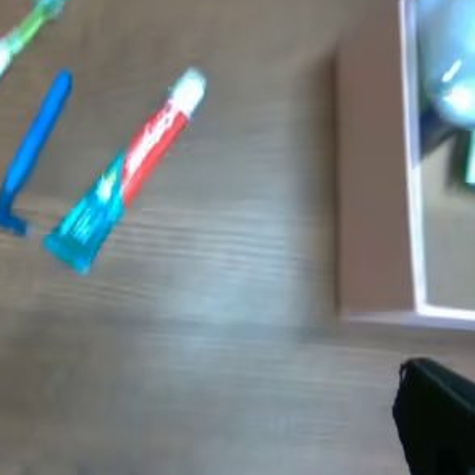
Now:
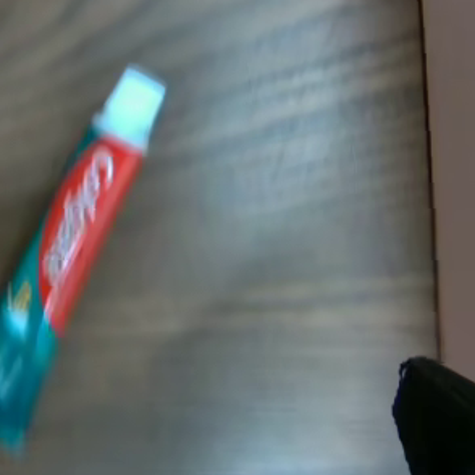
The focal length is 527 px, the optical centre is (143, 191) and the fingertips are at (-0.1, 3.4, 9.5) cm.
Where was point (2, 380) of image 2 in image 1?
[85, 228]
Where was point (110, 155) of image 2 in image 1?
[173, 113]
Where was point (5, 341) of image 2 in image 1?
[94, 204]
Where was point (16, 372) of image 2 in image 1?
[96, 222]
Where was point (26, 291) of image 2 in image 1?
[113, 177]
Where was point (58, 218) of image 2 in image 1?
[139, 141]
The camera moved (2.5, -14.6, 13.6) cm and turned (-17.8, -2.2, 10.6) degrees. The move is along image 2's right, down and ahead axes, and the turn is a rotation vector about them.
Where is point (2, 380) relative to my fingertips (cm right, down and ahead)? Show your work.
Same point in image 1: (85, 228)
Lens distortion: small
Without the rotation = (85, 228) rotated by (17.8, 2.2, -10.6) degrees = (97, 71)
Parallax in y = 71 - 380 = -309 px
Pixels from centre = 71 - 191 = -120 px
Depth = (focal length · move down - pixels from centre · move ahead) / parallax = (527 · (-14.6) - (-120) · 13.6) / (-309) = (-7694.2 - (-1632)) / (-309) = -6062.2 / (-309) = 19.6 cm
Right of the camera = (x - centre x) · depth / focal length = (2 - 143) · 19.6 / 527 = -5.2 cm
Down from the camera = (y - centre y) · depth / focal length = (380 - 191) · 19.6 / 527 = 7.0 cm
From the fingertips = (right, down, depth) - fingertips = (-5.2, 7.0, 19.6) - (-0.1, 3.4, 9.5) = (-5.1, 3.6, 10.1) cm
Between the fingers? no
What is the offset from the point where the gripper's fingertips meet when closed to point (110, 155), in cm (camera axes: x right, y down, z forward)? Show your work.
Same point in image 1: (173, 113)
Lens distortion: small
Without the rotation = (173, 113) rotated by (17.8, 2.2, -10.6) degrees = (165, -75)
Parallax in y = -75 - 155 = -230 px
Pixels from centre = -75 - 191 = -266 px
Depth = (focal length · move down - pixels from centre · move ahead) / parallax = (527 · (-14.6) - (-266) · 13.6) / (-230) = (-7694.2 - (-3617.6)) / (-230) = -4076.6 / (-230) = 17.7 cm
Right of the camera = (x - centre x) · depth / focal length = (110 - 143) · 17.7 / 527 = -1.1 cm
Down from the camera = (y - centre y) · depth / focal length = (155 - 191) · 17.7 / 527 = -1.2 cm
From the fingertips = (right, down, depth) - fingertips = (-1.1, -1.2, 17.7) - (-0.1, 3.4, 9.5) = (-1.0, -4.6, 8.2) cm
Between the fingers? no
